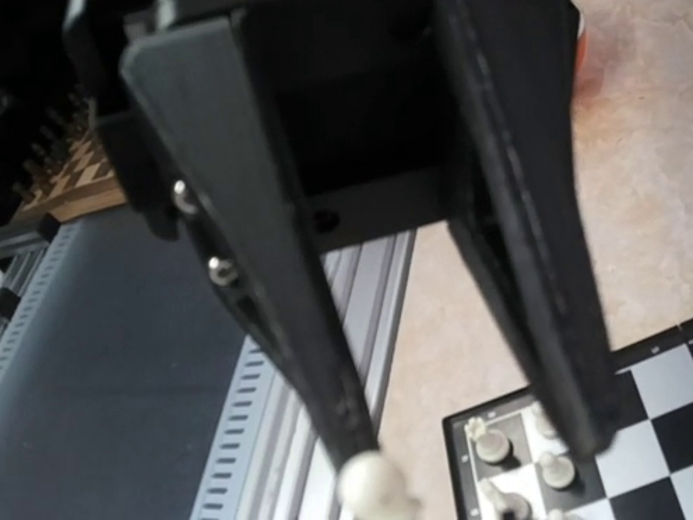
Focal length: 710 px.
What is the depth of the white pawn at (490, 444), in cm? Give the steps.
True size: about 2.6 cm
Opposite edges: (468, 422), (503, 457)
Size in pixels = sqrt((503 - 468)^2 + (457 - 422)^2) = 49 px
Distance = focal length * true size / size in pixels = 710 * 2.6 / 49 = 37.7 cm
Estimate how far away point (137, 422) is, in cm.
51.9
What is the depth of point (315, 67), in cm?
12.2
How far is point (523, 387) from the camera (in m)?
0.383
